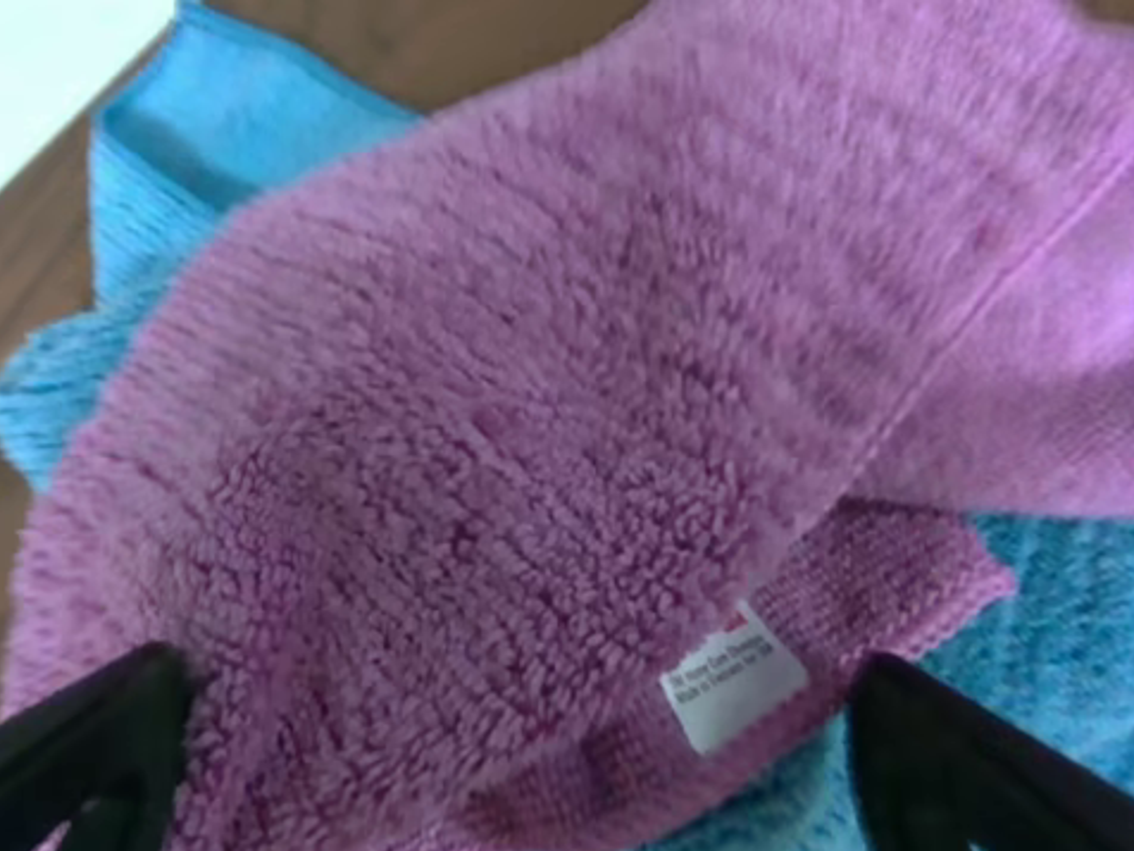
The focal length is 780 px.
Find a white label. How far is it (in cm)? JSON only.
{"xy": [739, 675], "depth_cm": 9.4}
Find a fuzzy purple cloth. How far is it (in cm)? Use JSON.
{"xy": [558, 380], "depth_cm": 9.6}
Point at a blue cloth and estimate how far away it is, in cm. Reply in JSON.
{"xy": [1125, 659], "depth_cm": 10.4}
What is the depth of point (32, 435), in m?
0.137
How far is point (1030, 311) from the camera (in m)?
0.104
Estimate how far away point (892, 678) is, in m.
0.085
